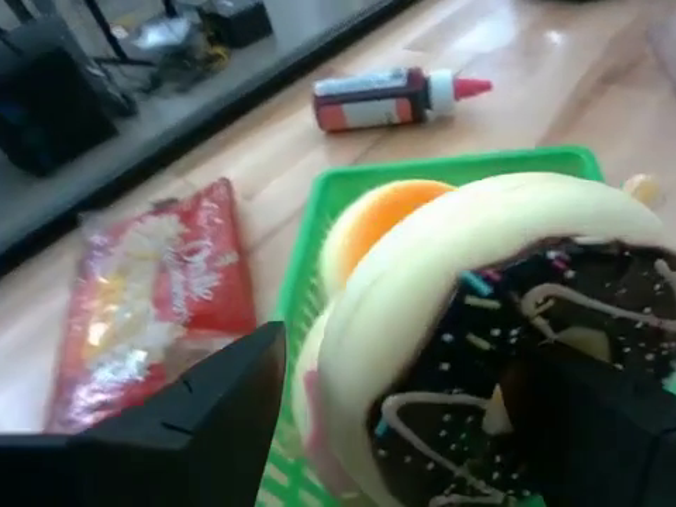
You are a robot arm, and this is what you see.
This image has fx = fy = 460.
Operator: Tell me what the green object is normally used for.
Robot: holding or carrying things
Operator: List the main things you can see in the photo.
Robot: There are doughnuts in a green basket, a red packet and a small bottle with a red tip on a wooden surface.
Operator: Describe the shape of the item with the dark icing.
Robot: a round ring
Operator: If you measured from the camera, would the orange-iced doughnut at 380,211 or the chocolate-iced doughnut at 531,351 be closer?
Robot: the chocolate-iced doughnut
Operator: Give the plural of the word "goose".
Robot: geese
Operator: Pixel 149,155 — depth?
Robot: 0.348 m
